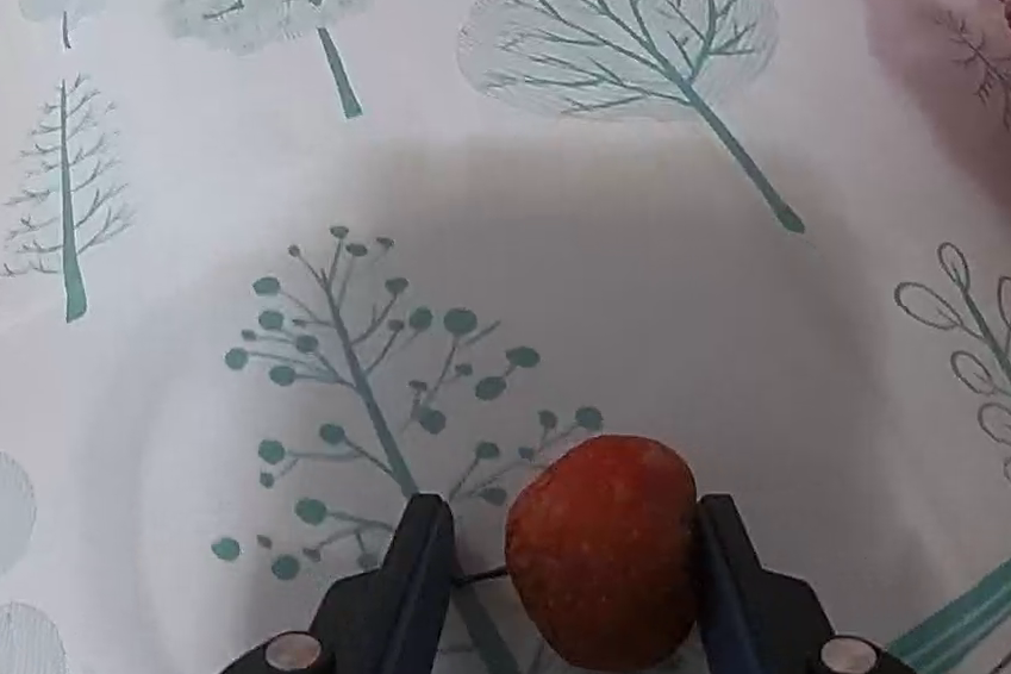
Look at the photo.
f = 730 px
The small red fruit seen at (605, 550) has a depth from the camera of 10 cm.
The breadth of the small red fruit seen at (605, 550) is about 3 cm.
